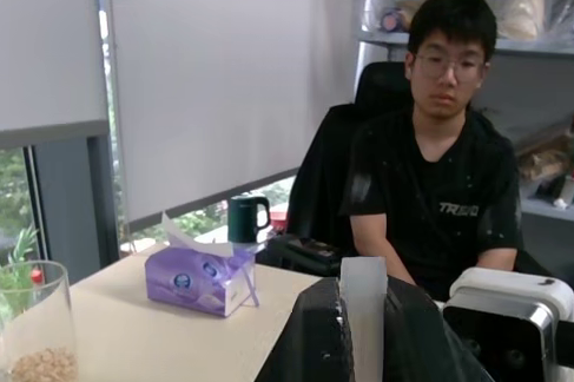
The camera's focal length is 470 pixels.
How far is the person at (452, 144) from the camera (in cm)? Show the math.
True size ≈ 36.4 cm
Endpoints: (350, 153), (508, 140)
Size in pixels = √((508 − 350)² + (153 − 140)²) = 159 px
Distance from the camera = focal length × true size / size in pixels = 470 × 36.4 / 159 = 107.6 cm
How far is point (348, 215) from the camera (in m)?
1.110
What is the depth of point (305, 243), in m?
1.170
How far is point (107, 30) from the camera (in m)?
0.886
